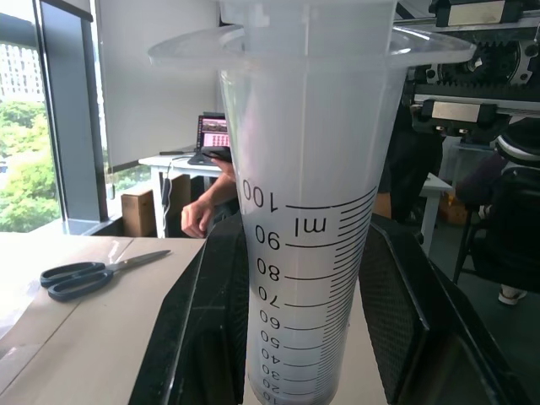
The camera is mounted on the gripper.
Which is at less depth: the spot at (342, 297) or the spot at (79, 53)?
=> spot at (342, 297)
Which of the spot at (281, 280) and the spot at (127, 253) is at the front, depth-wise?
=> spot at (281, 280)
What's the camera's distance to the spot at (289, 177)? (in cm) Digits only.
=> 6.3
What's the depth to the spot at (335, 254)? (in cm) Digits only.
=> 7.2
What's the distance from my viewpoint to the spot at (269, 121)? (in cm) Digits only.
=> 6.0
